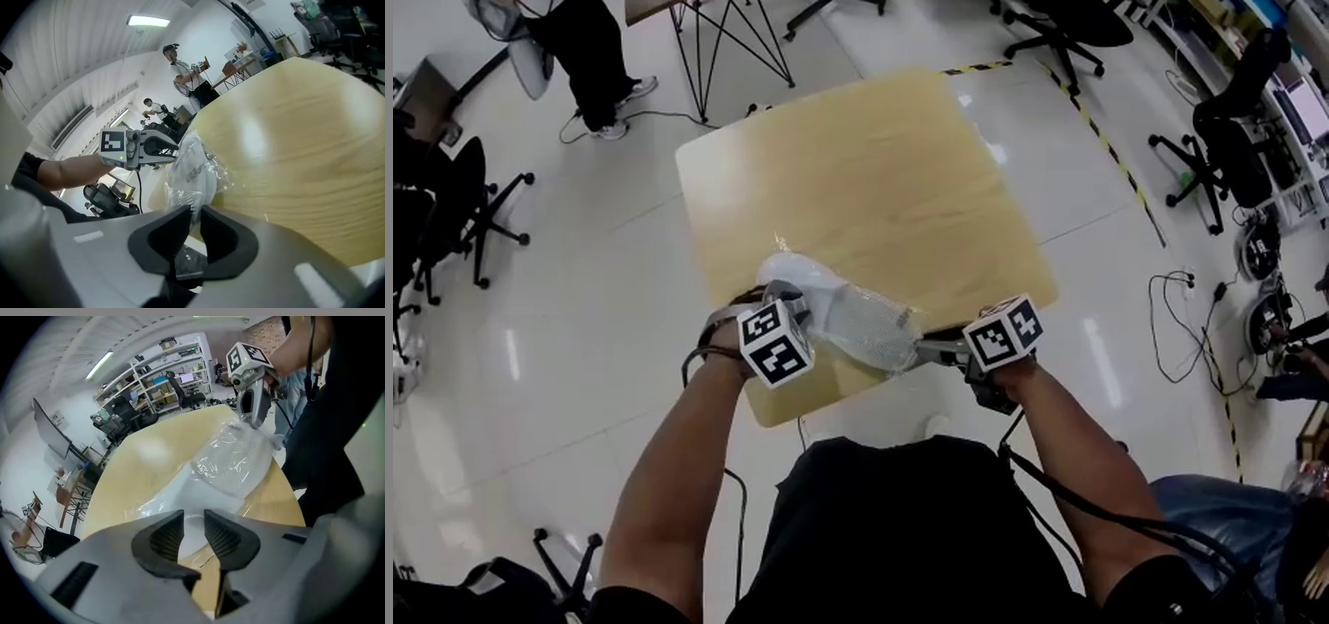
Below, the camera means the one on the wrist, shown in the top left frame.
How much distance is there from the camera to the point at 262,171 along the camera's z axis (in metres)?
0.11

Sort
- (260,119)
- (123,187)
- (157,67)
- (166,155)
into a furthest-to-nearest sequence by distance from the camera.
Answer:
(123,187) > (157,67) > (166,155) > (260,119)

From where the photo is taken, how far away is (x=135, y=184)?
11.183 feet

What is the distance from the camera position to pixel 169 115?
7.955 feet

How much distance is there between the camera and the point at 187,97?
3257 mm

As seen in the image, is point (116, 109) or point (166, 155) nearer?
point (166, 155)

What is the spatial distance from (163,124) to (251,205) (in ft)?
8.51

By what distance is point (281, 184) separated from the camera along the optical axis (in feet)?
0.28

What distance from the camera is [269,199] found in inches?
3.43

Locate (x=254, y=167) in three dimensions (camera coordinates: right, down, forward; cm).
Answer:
(8.8, 2.0, 12.6)

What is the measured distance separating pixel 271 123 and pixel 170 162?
0.25 metres

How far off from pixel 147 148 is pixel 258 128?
0.27 m

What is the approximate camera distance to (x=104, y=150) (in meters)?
0.17

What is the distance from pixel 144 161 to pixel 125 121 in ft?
17.20

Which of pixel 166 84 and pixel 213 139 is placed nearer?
pixel 213 139

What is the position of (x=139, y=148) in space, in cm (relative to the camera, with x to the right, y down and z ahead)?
(-13.6, -1.3, 23.9)

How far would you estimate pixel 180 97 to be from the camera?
3318mm

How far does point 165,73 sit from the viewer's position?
9.038 ft

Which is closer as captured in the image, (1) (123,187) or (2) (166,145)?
(2) (166,145)

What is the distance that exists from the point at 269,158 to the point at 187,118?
3.81 m

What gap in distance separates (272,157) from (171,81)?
3.82 meters

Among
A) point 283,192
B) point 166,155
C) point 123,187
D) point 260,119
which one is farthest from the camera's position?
point 123,187

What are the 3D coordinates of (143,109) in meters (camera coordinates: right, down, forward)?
(-2.337, -2.095, 4.256)
